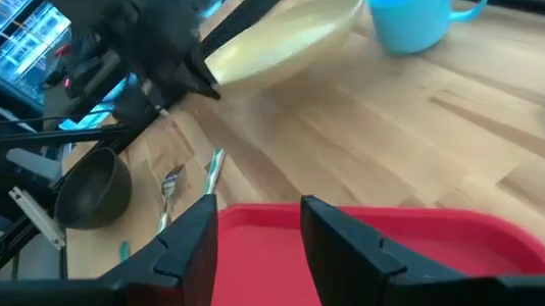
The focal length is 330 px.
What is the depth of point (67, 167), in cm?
78.7
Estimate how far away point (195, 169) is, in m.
0.53
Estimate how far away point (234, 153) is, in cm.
50.3
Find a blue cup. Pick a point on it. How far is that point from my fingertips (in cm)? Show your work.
Where the fingertips would meet: at (265, 207), depth ≈ 10.9 cm
Blue cup: at (404, 34), depth ≈ 38.4 cm
Forward = object depth - fingertip depth = 38.4 - 10.9 = 27.5 cm
Right of the fingertips ≈ 18.9 cm
Down from the fingertips ≈ -15.4 cm
Total distance = √(forward² + right² + down²) = √(27.5² + 18.9² + (-15.4)²) = 36.8 cm
